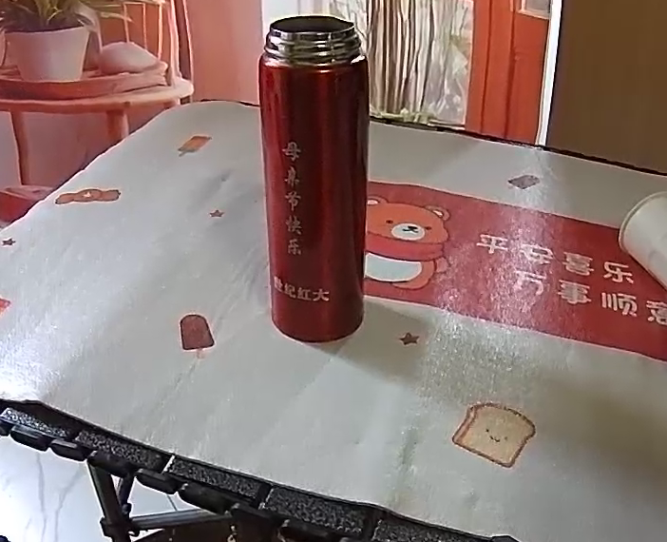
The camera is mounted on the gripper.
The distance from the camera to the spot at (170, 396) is 41.3 centimeters.
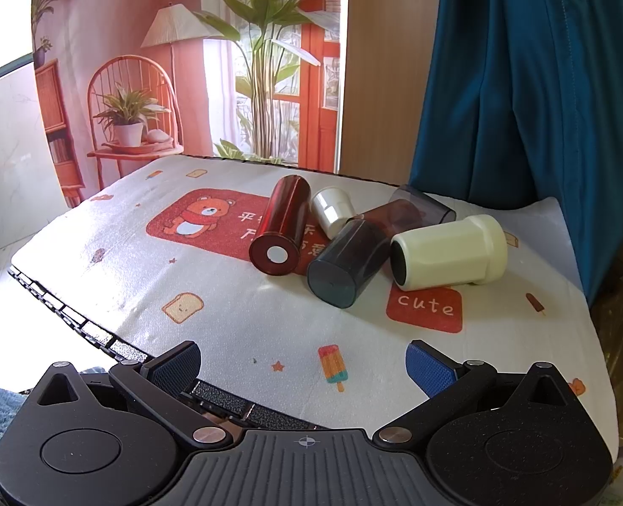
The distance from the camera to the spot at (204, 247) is 43.9 centimeters.
